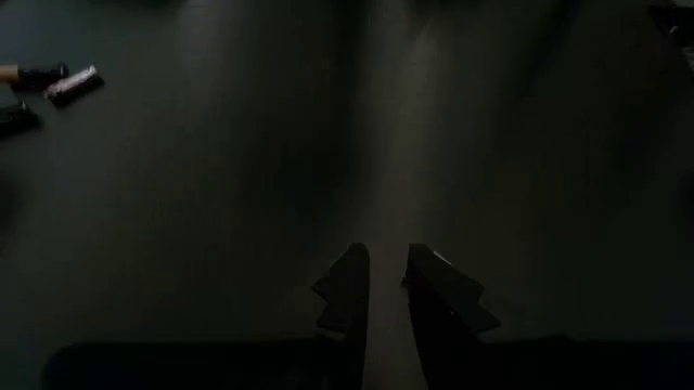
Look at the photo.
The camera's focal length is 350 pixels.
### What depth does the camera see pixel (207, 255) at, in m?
0.218 m

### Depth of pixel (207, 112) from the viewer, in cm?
28.5 cm

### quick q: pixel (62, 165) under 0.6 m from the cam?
yes

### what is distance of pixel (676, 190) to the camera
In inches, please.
9.9 in

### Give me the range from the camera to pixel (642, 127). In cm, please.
28.5 cm

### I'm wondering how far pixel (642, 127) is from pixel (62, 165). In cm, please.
45.2 cm

